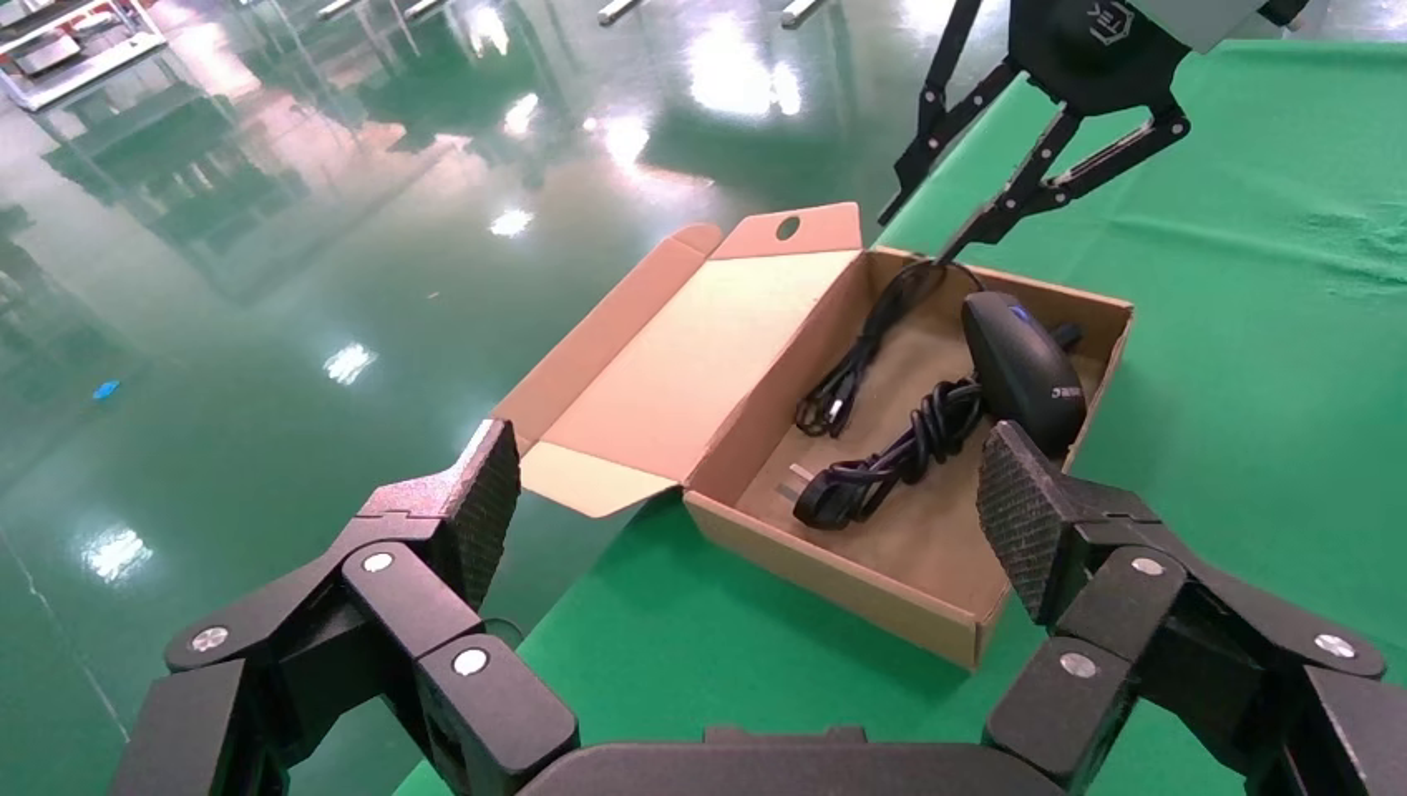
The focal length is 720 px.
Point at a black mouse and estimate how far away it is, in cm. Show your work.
Location: (1019, 365)
Edge pixels: (982, 385), (1067, 357)
Apparent span = √((1067 − 982)² + (385 − 357)²) = 89 px
Physical span ≈ 4.9 cm
Distance = focal length × physical span / apparent span = 720 × 4.9 / 89 = 39.6 cm
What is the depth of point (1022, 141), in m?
0.649
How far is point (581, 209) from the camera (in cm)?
225.2
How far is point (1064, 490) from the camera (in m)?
0.128
